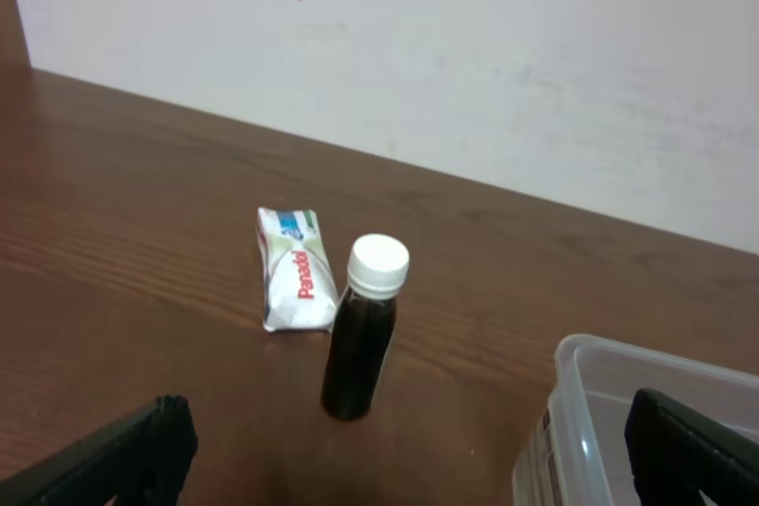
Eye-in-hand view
The gripper is lined up with the container at 572,465 once it moves 6cm right and 7cm down.
The left/right gap between the gripper fingers and the white cap measures 1cm left.
The remaining forward travel before the fingers are even with the white cap is 13cm.
Counting only the direction the gripper points, the container at 572,465 is ahead of the jaw tips by 4cm.
